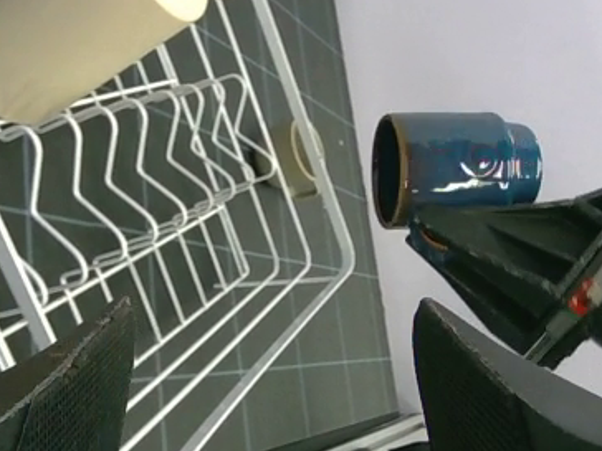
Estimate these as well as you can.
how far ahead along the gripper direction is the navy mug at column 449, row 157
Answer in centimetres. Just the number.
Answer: 16.4
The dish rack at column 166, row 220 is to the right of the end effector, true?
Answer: no
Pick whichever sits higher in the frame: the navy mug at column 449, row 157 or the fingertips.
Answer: the navy mug at column 449, row 157
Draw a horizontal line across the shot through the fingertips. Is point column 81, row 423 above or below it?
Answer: below
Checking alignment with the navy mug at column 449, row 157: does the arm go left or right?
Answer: right
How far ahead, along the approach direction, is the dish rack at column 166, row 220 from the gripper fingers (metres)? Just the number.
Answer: 0.264
